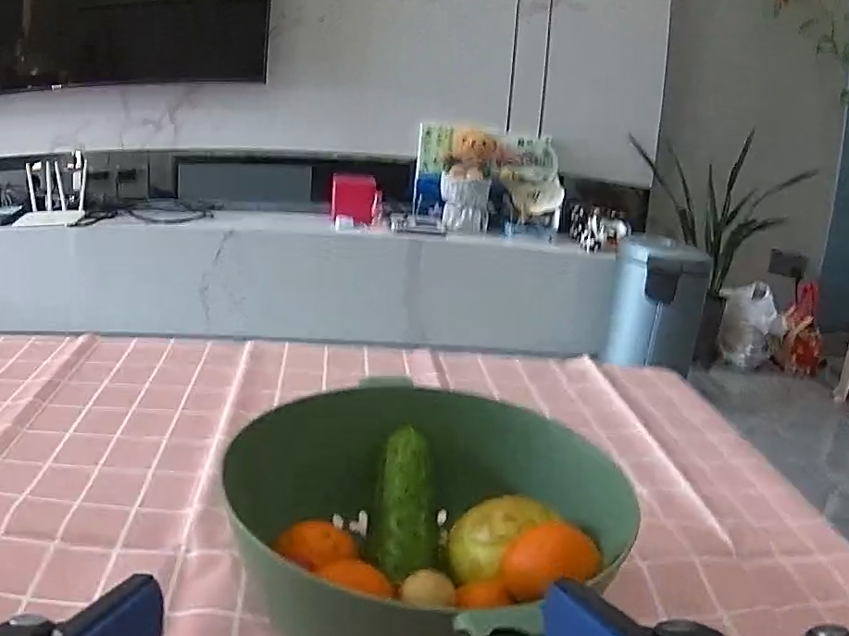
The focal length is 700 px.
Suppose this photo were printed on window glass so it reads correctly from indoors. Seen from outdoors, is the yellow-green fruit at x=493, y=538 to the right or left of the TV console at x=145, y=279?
Left
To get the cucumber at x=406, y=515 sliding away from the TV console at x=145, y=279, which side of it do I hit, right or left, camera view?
Left
